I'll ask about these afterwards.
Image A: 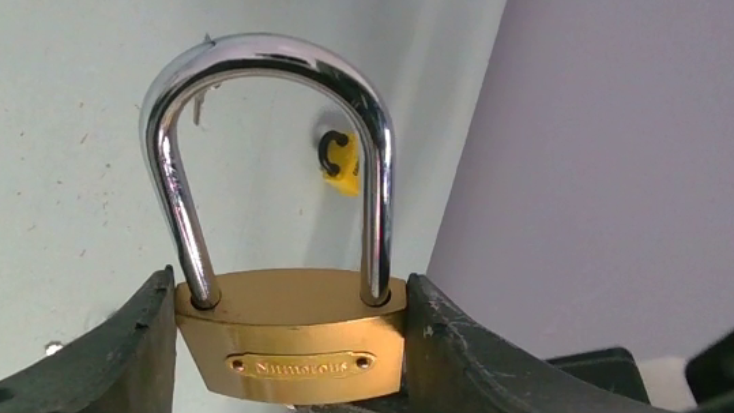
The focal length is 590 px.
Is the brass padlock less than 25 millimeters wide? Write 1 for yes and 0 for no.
0
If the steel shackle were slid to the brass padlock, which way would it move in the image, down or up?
down
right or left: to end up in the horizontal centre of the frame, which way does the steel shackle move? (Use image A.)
right
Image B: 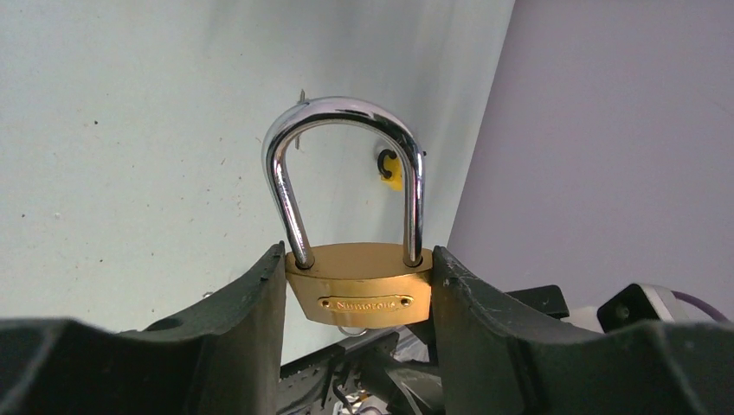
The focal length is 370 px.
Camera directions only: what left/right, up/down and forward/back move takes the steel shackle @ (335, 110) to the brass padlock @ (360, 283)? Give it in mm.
5 millimeters right, then 51 millimeters down, then 39 millimeters forward
